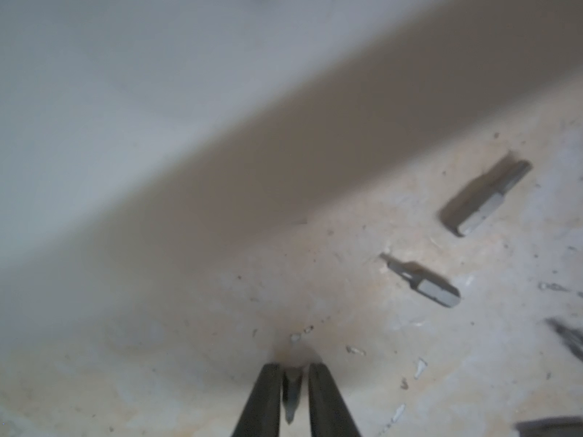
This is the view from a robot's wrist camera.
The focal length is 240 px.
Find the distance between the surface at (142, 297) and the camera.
Somewhere near 3.4 inches.
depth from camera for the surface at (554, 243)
Depth: 3.0 inches.
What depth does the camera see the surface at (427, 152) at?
The depth is 2.8 inches.
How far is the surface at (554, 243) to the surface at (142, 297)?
About 5.3 inches apart.
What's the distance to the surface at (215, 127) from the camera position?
Its depth is about 2.7 inches.
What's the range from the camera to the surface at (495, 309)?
Depth: 3.2 inches.
